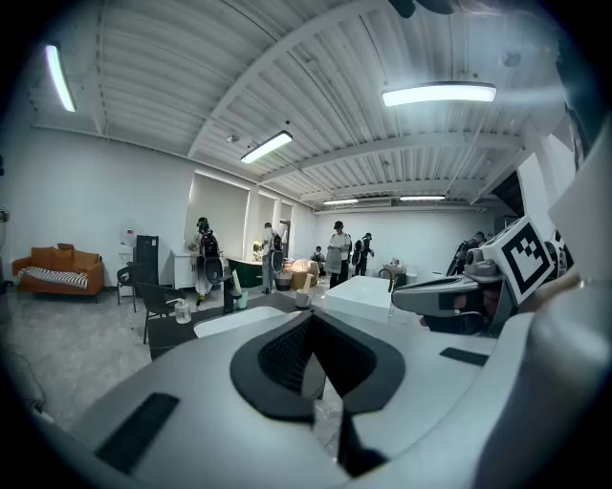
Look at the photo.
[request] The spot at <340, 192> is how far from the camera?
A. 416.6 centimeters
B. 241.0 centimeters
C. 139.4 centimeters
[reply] A.
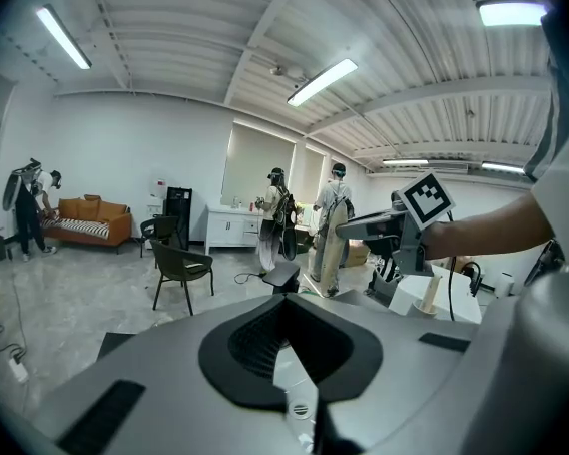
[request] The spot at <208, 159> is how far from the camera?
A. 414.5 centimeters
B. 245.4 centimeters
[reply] B.
